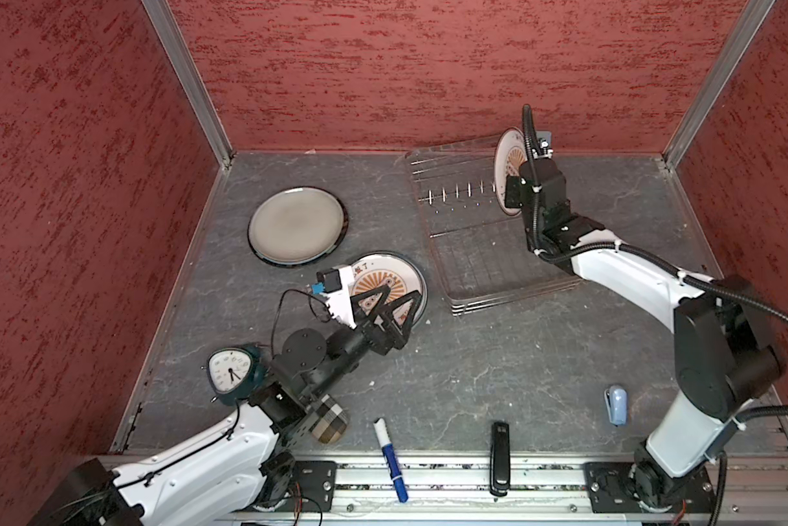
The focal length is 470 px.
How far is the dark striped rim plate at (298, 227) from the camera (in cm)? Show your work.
Physical size ≈ 22.3 cm
Opposite edges: (247, 227), (348, 227)
Size in the image = 348 - 247 = 101 px
Distance from the camera = focal length · physical size / size in the image = 470 · 22.3 / 101 = 103.8 cm
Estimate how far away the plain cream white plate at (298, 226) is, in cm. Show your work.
Physical size ≈ 22.1 cm
Opposite edges: (248, 226), (348, 226)
Size in the image = 348 - 248 = 100 px
Distance from the camera = focal length · physical size / size in the image = 470 · 22.1 / 100 = 103.9 cm
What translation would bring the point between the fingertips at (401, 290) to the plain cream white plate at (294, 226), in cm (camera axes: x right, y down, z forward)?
-25.8, -8.8, 28.9
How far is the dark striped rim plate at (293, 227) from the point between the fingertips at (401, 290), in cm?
39.7
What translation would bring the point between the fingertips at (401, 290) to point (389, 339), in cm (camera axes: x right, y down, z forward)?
-1.4, 5.9, -7.2
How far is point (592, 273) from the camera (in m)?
0.637
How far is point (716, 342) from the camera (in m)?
0.473
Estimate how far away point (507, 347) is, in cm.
91.4
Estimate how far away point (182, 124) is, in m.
1.081
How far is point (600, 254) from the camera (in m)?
0.615
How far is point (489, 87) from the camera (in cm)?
111.1
